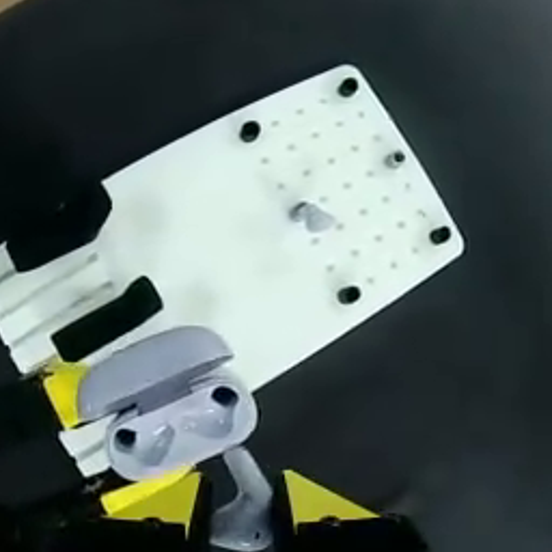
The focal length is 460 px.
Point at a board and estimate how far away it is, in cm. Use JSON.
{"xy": [244, 231], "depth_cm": 27.5}
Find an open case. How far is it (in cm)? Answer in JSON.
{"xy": [173, 421], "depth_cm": 13.7}
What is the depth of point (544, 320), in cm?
31.6
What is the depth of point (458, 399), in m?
0.302
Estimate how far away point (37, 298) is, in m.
0.253
